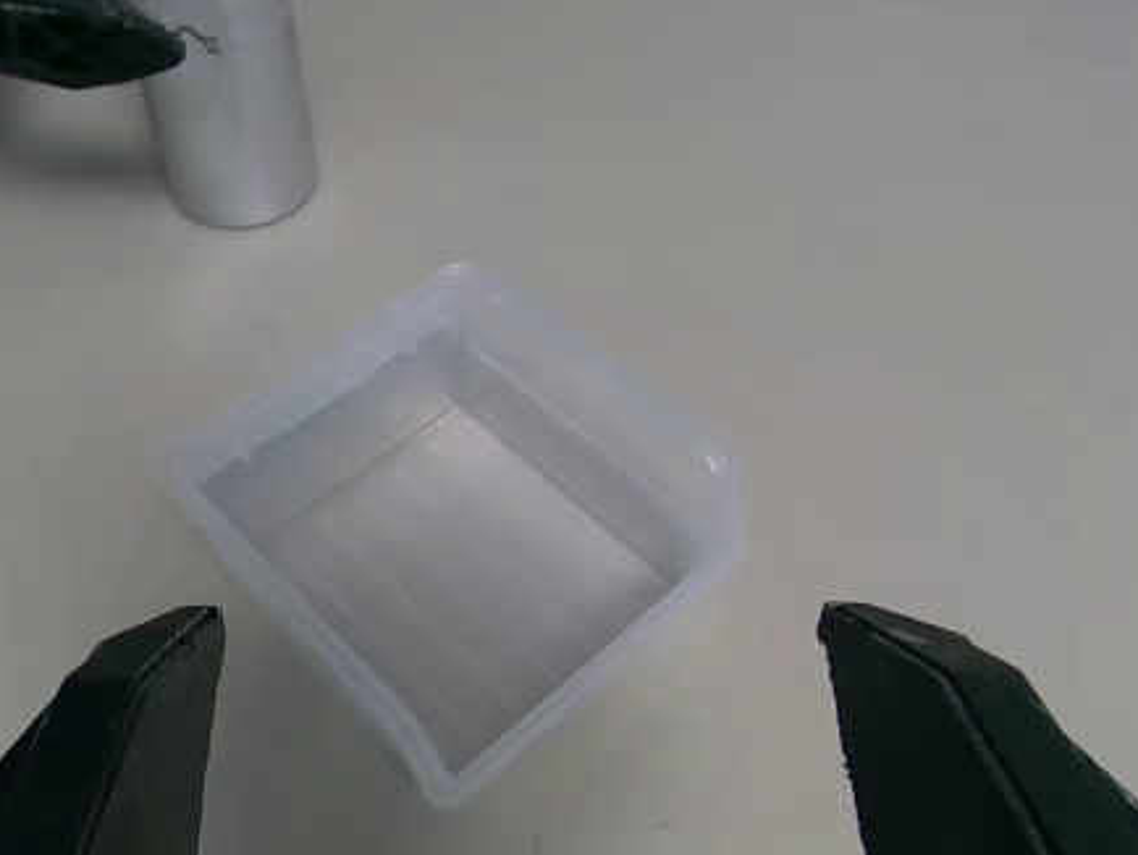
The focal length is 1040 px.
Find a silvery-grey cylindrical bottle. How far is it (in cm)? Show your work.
Position in the image: (229, 111)
Edges: (145, 95), (300, 71)
Span in the image = √((300 - 145)² + (95 - 71)²) = 157 px
True span ≈ 5.2 cm
Distance from the camera = focal length · true span / span in the image = 1040 · 5.2 / 157 = 34.4 cm
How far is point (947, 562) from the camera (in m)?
0.270
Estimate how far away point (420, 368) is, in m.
0.307
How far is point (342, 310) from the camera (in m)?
0.334
